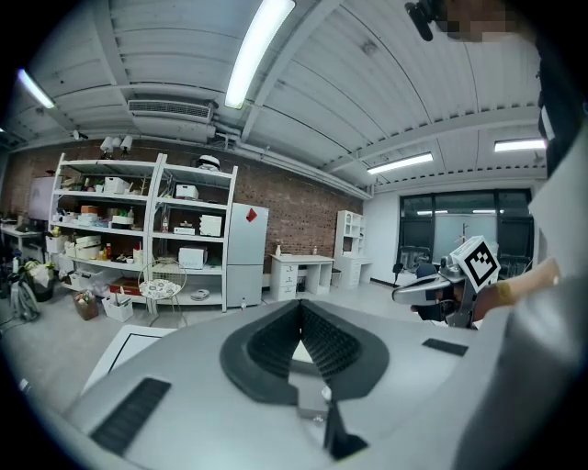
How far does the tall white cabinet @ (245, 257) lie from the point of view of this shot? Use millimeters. Close to 1857 millimeters.
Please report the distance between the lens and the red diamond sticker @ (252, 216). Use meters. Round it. Approximately 1.88 meters.
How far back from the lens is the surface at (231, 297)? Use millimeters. I'd say 1762 millimeters.
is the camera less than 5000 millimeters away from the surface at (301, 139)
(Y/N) Y
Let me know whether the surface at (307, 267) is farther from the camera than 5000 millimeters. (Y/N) N
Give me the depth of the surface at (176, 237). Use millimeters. I'd estimate 1370 millimeters.
